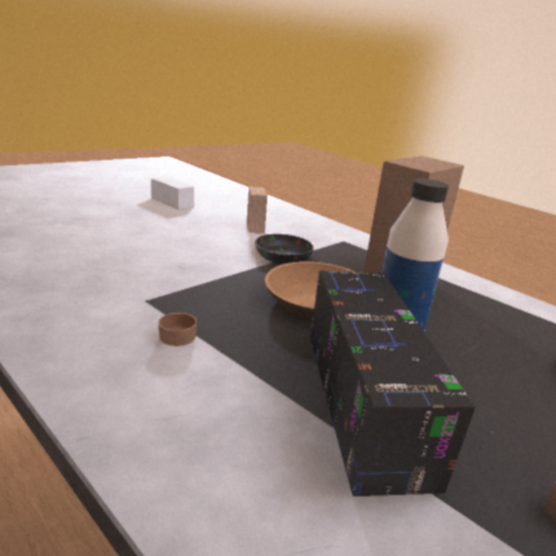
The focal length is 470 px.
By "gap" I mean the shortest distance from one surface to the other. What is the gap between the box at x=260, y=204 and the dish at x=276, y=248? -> 1.9 inches.
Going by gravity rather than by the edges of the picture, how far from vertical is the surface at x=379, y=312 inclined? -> 90°.
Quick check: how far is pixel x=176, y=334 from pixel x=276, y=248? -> 10.5 inches.
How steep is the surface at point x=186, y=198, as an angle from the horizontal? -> 90°.
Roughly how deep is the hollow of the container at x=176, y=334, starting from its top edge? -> 0.5 inches.
